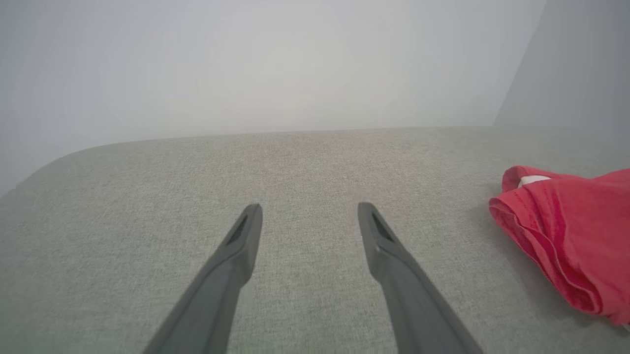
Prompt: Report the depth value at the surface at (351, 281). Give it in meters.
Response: The surface at (351, 281) sits about 0.180 meters away.

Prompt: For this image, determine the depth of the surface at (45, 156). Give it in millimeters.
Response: It's 514 millimeters away.

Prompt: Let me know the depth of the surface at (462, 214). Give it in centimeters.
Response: Roughly 23.6 centimeters.

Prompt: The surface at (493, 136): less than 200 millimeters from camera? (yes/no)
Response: no

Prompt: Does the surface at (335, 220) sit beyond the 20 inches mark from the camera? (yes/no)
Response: no

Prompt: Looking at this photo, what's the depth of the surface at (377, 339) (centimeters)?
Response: Depth: 15.1 centimeters.

